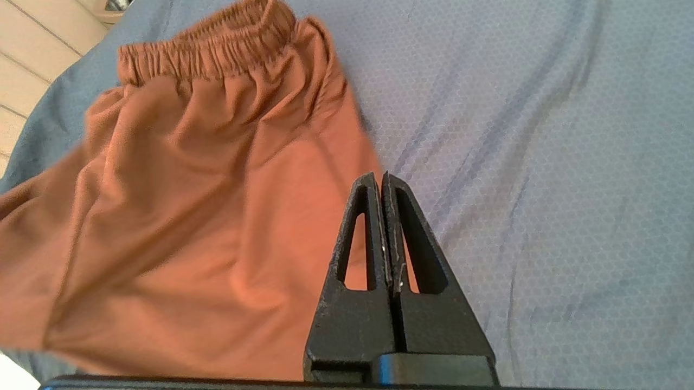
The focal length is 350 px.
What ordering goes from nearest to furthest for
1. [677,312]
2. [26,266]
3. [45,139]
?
[677,312] → [26,266] → [45,139]

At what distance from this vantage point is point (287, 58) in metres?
0.327

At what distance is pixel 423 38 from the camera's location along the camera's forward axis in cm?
36.9

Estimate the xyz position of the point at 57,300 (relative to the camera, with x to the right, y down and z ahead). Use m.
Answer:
(-0.215, 0.078, 0.255)

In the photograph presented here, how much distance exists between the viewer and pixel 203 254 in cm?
28.4

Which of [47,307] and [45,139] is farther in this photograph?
[45,139]

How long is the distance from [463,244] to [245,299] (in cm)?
18.1

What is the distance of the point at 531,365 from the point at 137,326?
0.296 metres

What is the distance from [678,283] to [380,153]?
25.0 centimetres

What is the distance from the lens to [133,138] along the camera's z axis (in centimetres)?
27.8

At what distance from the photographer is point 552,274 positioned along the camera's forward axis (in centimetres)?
27.1

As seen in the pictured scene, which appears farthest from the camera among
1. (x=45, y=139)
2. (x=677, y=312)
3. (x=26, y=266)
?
(x=45, y=139)

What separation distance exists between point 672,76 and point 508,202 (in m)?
0.172

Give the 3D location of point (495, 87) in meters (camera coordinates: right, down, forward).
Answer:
(0.141, -0.103, 0.330)

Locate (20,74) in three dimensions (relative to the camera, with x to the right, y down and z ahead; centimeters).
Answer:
(-83.9, -31.2, 88.5)

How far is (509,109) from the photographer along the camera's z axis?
32.0 centimetres

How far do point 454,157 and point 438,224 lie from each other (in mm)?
66

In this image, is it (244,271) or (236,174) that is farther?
(236,174)

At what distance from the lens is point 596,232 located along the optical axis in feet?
0.896

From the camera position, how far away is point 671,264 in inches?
9.92

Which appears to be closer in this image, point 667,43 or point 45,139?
point 667,43

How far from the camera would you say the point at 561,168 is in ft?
0.962

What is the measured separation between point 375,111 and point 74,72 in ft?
1.425
